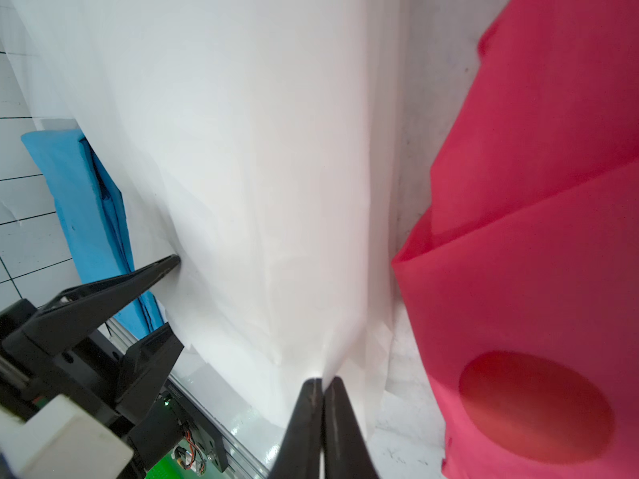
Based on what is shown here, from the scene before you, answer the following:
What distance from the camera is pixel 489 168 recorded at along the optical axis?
0.212 ft

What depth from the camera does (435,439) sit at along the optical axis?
0.402 feet

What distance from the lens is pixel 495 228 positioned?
0.214ft

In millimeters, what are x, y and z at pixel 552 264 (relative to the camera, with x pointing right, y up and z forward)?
(54, -5, 61)

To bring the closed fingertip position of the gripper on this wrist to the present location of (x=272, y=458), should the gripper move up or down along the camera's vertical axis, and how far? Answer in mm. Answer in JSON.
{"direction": "down", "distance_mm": 139}

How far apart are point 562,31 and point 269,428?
275 millimetres

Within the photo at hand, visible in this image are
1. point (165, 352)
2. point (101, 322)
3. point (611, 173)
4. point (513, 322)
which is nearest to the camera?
point (611, 173)

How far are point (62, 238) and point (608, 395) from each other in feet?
2.279

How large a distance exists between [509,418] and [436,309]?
0.122ft

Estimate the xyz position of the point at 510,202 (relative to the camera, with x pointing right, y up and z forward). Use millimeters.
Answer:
(46, 8, 63)

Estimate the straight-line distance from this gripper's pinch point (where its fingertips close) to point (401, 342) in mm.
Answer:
41

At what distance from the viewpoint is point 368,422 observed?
0.139m

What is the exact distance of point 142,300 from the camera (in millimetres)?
312

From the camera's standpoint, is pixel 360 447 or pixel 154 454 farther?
pixel 154 454

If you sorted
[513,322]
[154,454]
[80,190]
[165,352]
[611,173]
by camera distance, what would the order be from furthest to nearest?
[154,454], [80,190], [165,352], [513,322], [611,173]

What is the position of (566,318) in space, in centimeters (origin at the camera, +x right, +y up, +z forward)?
(6.0, -1.8, 6.3)

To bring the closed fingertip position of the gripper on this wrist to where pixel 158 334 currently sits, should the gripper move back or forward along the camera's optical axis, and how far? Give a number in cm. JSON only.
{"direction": "forward", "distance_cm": 10.5}

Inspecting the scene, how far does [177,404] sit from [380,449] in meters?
0.330

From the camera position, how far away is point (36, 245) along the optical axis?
0.474 metres

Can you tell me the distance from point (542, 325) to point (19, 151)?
26.58 inches

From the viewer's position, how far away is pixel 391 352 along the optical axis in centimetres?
12.3

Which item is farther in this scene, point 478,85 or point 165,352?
point 165,352

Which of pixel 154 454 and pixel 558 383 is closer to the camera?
pixel 558 383

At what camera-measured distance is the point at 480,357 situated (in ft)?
0.262

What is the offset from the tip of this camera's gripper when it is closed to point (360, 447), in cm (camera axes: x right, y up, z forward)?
(0.7, 0.5, -3.1)

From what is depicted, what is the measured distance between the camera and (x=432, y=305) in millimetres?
84

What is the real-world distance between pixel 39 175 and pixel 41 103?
0.533 ft
